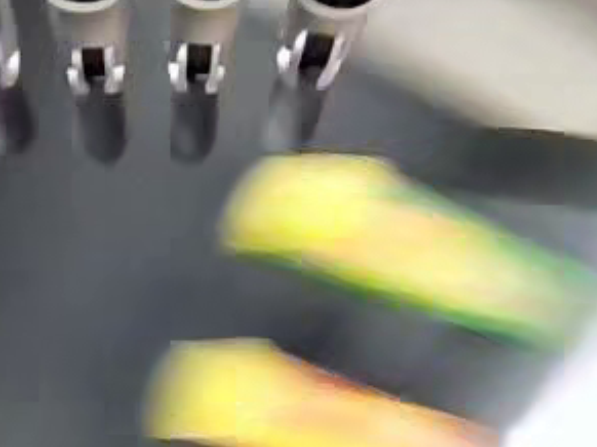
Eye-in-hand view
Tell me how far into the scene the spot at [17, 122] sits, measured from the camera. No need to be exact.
Its depth is about 18 centimeters.
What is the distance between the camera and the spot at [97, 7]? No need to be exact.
About 13 centimeters.
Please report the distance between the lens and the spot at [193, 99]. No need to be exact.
I'd say 18 centimeters.
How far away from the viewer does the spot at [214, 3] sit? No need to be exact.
That's 14 centimeters.
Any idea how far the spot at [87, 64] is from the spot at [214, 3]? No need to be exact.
About 3 centimeters apart.
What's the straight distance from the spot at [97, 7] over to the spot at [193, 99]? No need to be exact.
Around 5 centimeters.
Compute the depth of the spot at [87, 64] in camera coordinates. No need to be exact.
About 15 centimeters from the camera.
